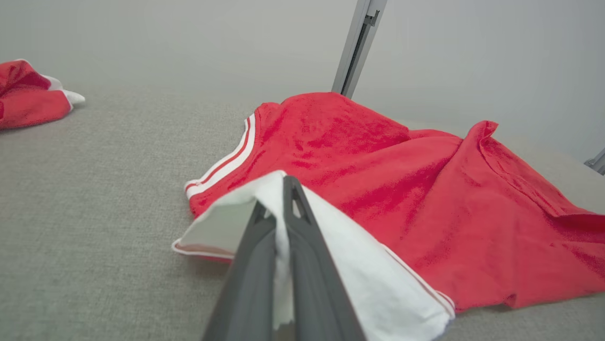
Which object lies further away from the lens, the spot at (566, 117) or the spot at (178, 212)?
the spot at (566, 117)
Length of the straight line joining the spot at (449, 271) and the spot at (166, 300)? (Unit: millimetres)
200 mm
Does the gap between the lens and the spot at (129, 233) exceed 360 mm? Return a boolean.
false
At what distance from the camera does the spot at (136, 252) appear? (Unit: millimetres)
164 mm
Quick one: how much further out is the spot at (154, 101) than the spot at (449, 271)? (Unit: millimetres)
133 mm
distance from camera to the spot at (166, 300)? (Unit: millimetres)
148 mm
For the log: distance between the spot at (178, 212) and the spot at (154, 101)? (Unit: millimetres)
215 mm
